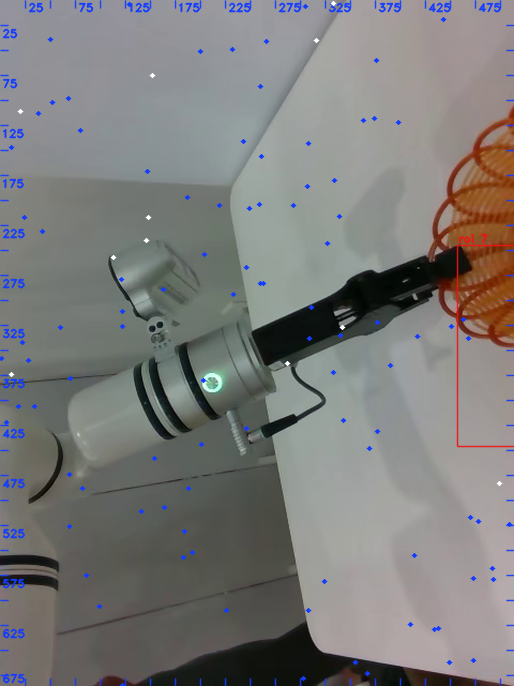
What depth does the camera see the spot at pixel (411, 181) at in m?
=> 0.553 m
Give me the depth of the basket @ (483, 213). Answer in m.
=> 0.428 m
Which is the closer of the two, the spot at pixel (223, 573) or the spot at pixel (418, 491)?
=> the spot at pixel (418, 491)
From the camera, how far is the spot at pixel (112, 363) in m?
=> 2.010 m
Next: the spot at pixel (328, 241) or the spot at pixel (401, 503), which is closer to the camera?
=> the spot at pixel (401, 503)
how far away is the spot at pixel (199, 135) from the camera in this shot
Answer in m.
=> 0.789 m
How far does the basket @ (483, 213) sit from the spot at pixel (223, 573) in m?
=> 1.815 m
